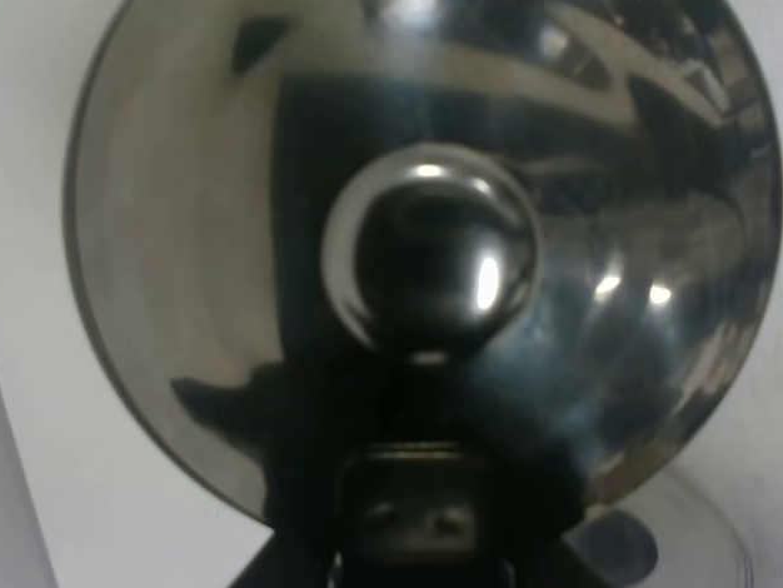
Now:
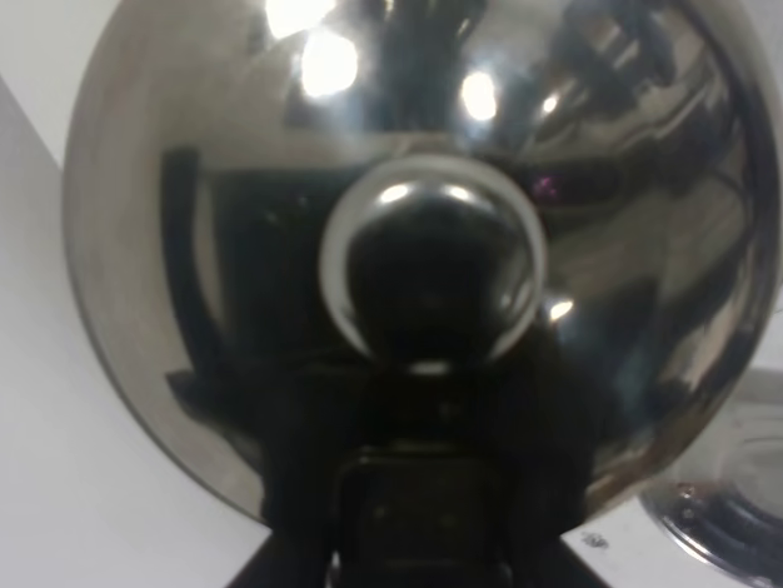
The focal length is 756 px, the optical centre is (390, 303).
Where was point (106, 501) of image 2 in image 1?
out of view
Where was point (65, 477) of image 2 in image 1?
out of view
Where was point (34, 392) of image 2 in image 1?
out of view
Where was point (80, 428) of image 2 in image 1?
out of view
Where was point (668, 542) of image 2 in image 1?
out of view
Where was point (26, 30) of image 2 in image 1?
out of view
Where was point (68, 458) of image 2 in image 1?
out of view
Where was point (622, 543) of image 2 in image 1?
out of view
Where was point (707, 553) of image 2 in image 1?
out of view
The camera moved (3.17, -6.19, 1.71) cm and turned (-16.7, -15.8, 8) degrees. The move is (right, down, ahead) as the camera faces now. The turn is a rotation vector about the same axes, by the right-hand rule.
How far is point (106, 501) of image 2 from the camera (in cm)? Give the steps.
In image 1: out of view, so can't triangulate
Estimated depth ≈ 42.5 cm
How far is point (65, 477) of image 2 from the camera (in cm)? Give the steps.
In image 1: out of view, so can't triangulate
Estimated depth ≈ 40.5 cm
